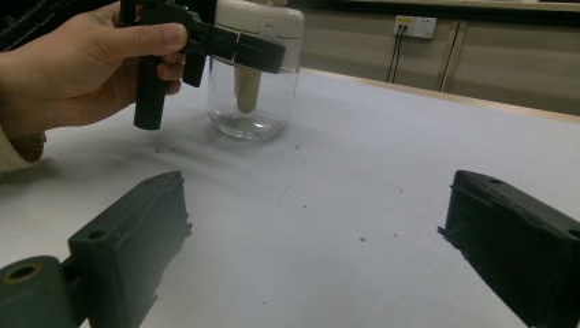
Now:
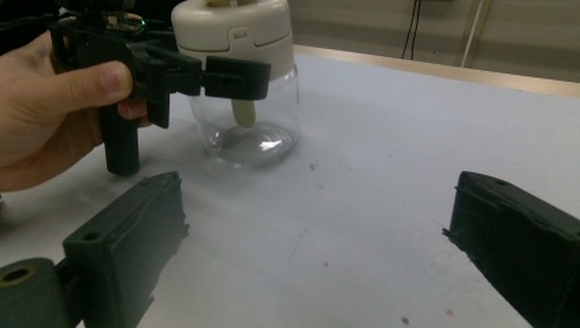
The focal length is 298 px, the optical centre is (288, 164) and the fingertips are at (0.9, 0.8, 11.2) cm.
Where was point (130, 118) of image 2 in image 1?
[165, 79]
